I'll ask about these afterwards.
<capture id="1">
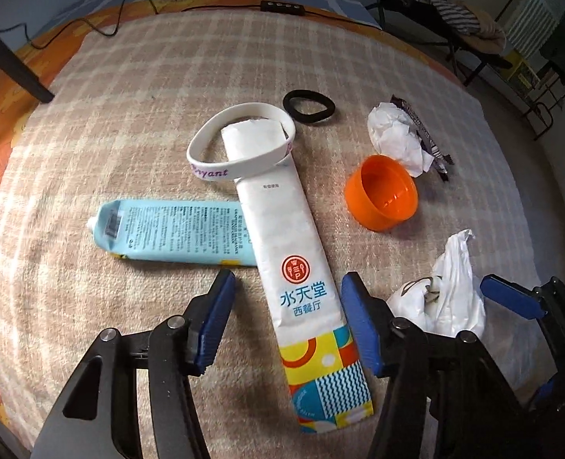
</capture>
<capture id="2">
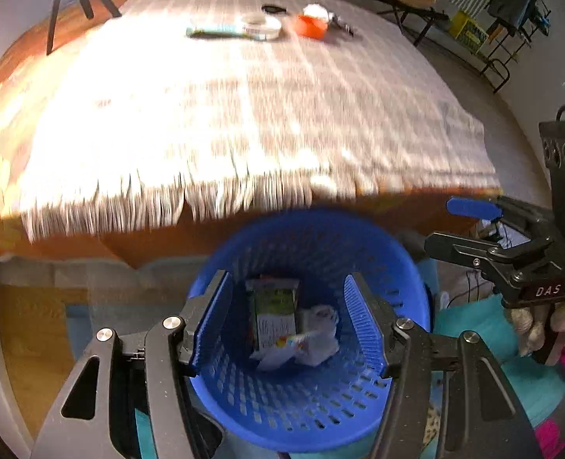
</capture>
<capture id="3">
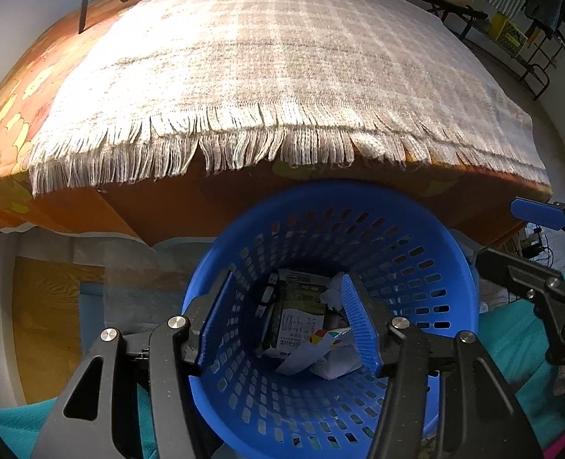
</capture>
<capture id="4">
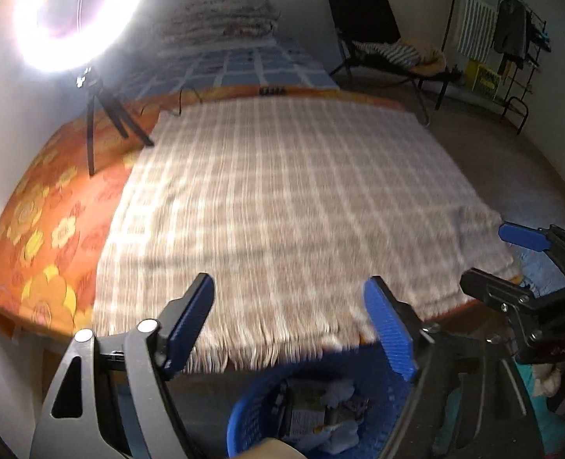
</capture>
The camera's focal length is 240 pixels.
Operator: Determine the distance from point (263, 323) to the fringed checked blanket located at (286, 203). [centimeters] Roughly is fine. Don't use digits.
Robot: sixteen centimetres
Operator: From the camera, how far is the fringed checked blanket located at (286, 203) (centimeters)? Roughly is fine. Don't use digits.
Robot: thirty-one centimetres
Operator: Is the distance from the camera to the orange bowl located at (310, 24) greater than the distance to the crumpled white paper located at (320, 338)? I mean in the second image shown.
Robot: no
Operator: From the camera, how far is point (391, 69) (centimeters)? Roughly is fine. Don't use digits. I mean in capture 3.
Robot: seventeen centimetres
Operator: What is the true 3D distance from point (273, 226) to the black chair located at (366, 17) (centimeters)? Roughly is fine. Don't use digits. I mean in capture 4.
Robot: one hundred sixty-eight centimetres
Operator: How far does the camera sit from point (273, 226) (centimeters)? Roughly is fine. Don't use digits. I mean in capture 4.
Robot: twenty-nine centimetres
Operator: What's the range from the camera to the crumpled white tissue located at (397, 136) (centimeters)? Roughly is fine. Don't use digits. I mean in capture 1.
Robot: fourteen centimetres
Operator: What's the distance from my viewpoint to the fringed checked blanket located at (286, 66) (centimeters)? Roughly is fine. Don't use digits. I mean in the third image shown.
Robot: fifteen centimetres
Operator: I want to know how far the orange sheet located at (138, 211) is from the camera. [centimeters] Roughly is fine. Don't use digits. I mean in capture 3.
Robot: eighteen centimetres
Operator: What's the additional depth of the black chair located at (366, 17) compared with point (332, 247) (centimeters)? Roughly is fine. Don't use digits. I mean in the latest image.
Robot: seventy-eight centimetres
